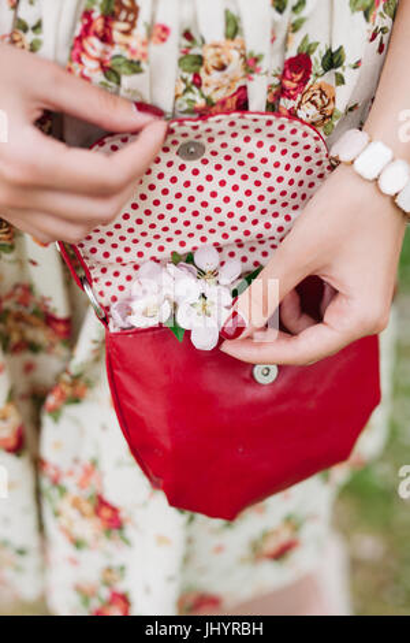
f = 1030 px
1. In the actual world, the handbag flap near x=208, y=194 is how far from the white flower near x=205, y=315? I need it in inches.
approximately 3.1 inches
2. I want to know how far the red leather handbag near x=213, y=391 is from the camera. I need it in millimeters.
approximately 689 millimeters
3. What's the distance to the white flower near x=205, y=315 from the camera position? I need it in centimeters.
approximately 67.3 centimeters
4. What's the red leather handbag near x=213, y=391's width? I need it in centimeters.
approximately 17.8 centimeters
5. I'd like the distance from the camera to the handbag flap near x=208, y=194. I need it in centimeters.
approximately 65.1 centimeters
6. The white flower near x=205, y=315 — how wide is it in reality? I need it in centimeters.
approximately 4.1 centimeters
